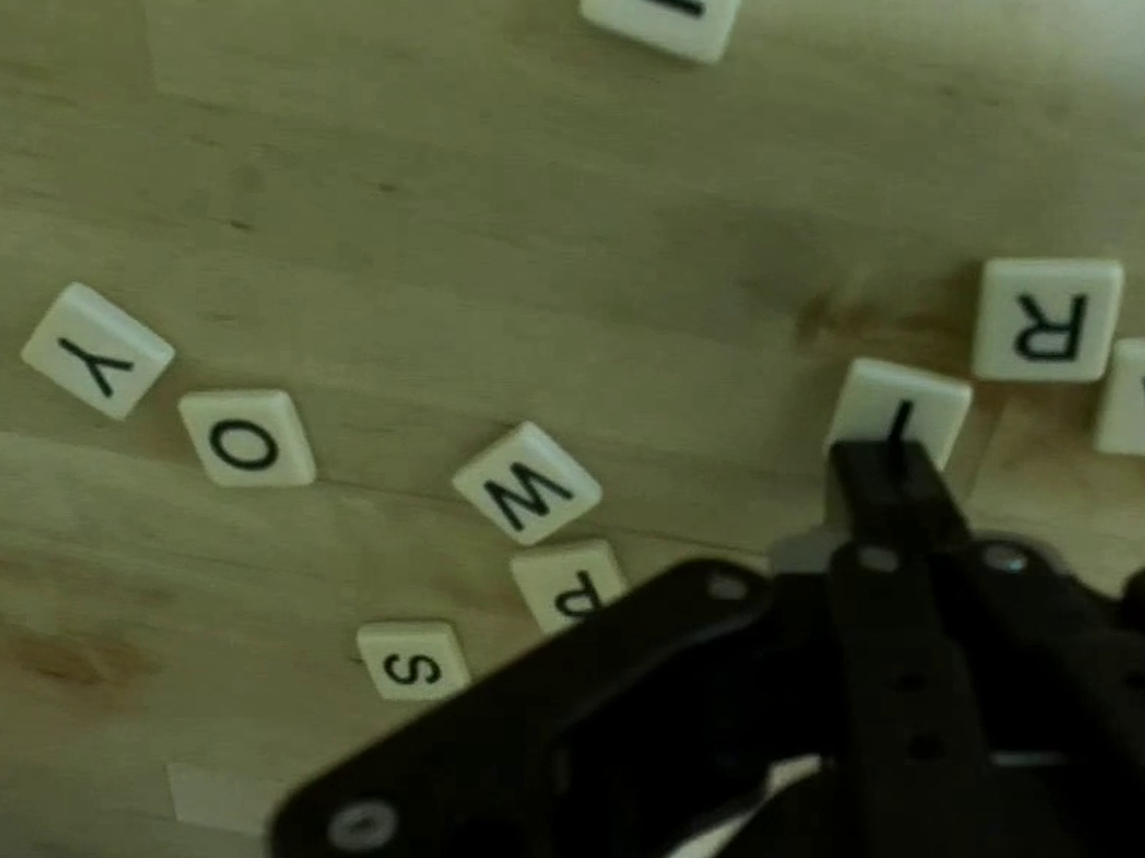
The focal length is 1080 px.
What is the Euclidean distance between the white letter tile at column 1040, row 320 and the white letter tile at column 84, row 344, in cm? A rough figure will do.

15cm.

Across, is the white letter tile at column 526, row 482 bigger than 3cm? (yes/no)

No.

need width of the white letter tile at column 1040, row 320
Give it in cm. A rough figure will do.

2cm.

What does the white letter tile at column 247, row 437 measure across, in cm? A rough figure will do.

2cm.

